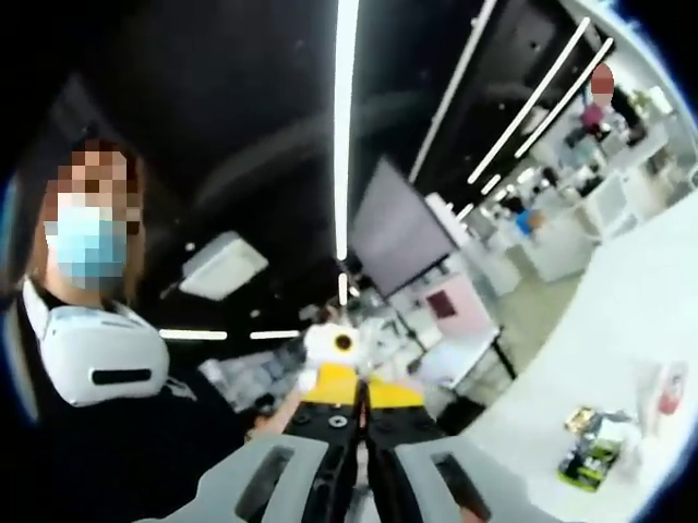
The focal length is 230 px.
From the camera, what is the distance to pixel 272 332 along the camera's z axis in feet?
18.359

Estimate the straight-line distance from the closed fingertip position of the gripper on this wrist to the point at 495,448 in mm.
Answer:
493

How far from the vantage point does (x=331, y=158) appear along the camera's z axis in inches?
96.43

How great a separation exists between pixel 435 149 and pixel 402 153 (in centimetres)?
60.4

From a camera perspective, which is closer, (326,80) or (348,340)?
(348,340)

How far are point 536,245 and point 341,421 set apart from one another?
3.034 m

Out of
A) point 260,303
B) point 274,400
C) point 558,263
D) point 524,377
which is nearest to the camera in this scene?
point 524,377

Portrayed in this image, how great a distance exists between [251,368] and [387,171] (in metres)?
6.036

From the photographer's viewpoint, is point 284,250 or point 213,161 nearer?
point 213,161

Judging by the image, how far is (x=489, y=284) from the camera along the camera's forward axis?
3.649m

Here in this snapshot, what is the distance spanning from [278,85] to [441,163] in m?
3.220

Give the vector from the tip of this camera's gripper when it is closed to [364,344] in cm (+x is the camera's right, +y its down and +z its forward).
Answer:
(-0.9, 3.1, 14.0)

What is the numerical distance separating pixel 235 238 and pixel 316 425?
250.3 centimetres

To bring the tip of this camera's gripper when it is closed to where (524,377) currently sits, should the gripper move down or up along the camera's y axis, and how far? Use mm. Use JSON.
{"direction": "down", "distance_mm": 251}

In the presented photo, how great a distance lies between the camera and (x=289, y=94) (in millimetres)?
1472

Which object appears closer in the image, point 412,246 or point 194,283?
point 412,246

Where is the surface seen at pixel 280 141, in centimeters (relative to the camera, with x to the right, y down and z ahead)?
(-78.5, -125.9, 185.2)

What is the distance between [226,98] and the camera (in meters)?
1.175

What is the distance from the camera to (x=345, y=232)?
379.9 cm

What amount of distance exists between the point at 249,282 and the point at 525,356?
12.940ft

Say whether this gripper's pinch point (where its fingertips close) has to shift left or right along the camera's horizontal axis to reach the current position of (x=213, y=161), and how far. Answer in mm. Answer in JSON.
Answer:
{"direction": "left", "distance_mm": 1338}

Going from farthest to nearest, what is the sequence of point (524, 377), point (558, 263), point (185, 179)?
point (558, 263) → point (185, 179) → point (524, 377)

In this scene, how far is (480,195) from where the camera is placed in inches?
195.33

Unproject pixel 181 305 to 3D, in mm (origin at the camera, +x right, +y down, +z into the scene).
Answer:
(-2871, 519, 2812)

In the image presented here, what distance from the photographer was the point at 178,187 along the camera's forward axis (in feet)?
4.866

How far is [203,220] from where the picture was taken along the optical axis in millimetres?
1972

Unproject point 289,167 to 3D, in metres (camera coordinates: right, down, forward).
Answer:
(-0.783, -1.127, 2.198)
